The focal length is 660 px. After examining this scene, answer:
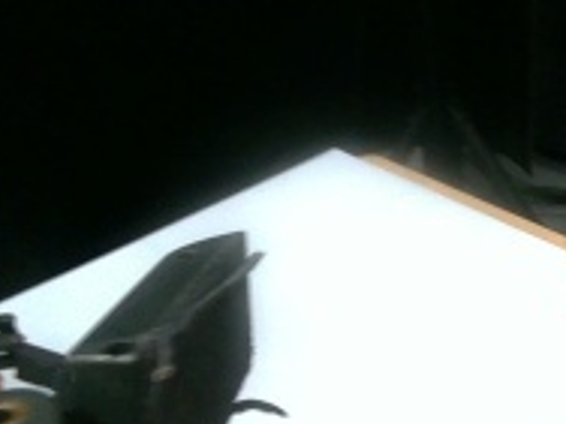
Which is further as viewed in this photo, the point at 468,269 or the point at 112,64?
the point at 112,64

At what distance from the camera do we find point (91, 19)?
1.195m

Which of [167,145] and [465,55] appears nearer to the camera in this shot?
[167,145]

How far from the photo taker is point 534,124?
5.489 feet

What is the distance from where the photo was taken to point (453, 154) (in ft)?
5.930

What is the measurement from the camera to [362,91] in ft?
5.520

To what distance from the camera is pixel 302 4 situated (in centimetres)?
148.0

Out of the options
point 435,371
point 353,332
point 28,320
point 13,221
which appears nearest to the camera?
point 435,371

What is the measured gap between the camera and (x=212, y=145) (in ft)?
4.667

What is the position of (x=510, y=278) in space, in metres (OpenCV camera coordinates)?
(0.197, 0.057, 0.545)

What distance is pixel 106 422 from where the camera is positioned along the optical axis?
0.238ft

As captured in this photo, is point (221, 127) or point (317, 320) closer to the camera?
point (317, 320)

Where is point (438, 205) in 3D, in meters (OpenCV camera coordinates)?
(0.162, -0.007, 0.668)

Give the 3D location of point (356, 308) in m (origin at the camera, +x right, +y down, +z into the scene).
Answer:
(0.064, 0.082, 0.554)

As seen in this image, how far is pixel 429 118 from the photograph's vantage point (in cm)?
173.8

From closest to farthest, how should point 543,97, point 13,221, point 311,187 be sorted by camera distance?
1. point 311,187
2. point 13,221
3. point 543,97

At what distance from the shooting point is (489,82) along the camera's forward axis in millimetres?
1674

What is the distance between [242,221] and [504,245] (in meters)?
0.281

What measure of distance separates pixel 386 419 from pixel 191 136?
1015mm

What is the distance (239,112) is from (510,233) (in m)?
0.930

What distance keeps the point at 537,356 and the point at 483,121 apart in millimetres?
1387

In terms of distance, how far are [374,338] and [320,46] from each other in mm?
1138

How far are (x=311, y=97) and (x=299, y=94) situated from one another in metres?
0.039
